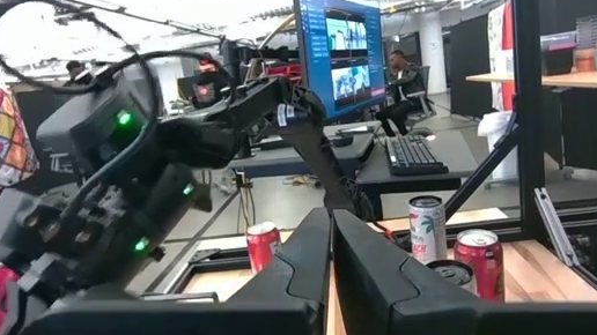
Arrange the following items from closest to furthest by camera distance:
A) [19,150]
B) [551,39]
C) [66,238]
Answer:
[66,238], [551,39], [19,150]

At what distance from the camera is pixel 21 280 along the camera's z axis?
10.53 inches

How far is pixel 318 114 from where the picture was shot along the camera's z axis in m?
0.568

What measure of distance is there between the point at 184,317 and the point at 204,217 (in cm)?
386.5

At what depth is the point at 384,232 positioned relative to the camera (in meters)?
0.835

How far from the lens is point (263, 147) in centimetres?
140.0

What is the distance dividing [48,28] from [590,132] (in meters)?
6.063

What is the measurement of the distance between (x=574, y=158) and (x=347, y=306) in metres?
3.787

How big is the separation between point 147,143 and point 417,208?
456 mm

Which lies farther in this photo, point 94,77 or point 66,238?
point 94,77

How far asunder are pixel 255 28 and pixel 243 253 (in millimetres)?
4665

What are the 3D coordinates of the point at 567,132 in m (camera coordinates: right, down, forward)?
(2.257, -0.296, 3.124)

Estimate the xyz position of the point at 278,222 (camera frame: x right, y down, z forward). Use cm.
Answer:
(-18.4, 49.3, 338.8)

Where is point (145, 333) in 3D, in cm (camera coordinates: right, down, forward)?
(-1.4, 1.5, 3.5)

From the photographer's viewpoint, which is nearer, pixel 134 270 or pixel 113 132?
pixel 113 132

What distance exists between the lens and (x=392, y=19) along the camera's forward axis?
501.4cm

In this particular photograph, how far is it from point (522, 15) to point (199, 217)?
3.502 metres

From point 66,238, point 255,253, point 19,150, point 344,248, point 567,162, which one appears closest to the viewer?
point 344,248

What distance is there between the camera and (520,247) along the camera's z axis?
2.393 ft

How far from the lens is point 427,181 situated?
1051 mm

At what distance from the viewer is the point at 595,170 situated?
299.6 centimetres

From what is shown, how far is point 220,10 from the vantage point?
192.90 inches

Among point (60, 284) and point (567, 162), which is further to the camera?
point (567, 162)
